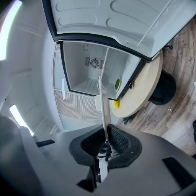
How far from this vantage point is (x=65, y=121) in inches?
97.03

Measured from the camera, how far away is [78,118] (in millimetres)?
2271

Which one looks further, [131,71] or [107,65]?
[107,65]

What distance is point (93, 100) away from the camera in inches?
68.89

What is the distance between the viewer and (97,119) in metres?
2.19

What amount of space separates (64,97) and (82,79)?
5.117ft

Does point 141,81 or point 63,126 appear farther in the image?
point 63,126

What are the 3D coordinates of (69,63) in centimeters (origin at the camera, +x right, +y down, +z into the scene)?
(-19.6, -22.8, 34.6)

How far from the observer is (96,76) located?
58.0 centimetres

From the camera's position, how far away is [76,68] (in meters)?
0.46

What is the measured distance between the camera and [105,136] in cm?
9.5

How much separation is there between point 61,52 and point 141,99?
1.645ft

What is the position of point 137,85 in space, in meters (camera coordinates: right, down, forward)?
(0.233, -0.073, 0.293)

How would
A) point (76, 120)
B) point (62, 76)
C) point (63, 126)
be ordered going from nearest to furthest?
1. point (62, 76)
2. point (76, 120)
3. point (63, 126)

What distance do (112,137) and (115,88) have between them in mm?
483

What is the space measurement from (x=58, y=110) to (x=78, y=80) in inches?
87.96

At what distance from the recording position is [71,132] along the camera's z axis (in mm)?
75
